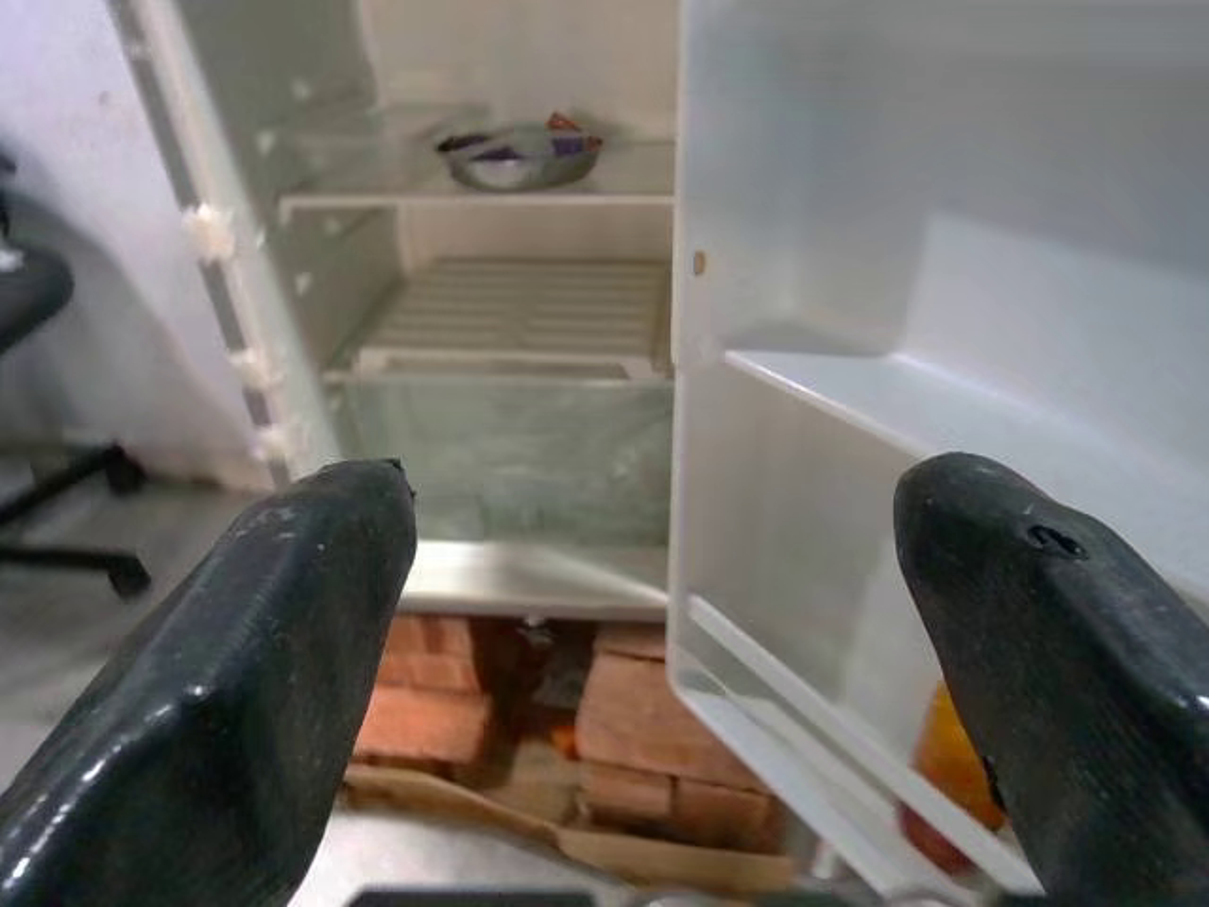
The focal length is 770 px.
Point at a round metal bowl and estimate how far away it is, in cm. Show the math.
Location: (514, 154)
Edges: (451, 171), (603, 143)
Size in the image = sqrt((603 - 451)^2 + (171 - 143)^2) = 155 px
Real size: about 14.5 cm
Distance = focal length * real size / size in the image = 770 * 14.5 / 155 = 72.0 cm
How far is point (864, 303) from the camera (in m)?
0.48
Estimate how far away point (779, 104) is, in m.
0.43
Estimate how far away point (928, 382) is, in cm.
45.7
